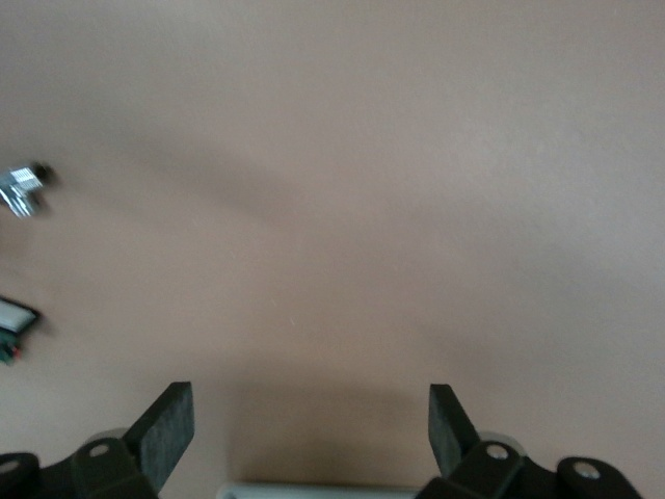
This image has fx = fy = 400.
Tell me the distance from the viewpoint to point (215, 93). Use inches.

12.4

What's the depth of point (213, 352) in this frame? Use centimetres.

39.7

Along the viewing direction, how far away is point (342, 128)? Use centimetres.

32.2

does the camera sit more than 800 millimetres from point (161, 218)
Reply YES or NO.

NO

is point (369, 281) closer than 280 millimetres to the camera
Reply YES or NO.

NO

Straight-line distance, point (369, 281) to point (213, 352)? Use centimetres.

17.0

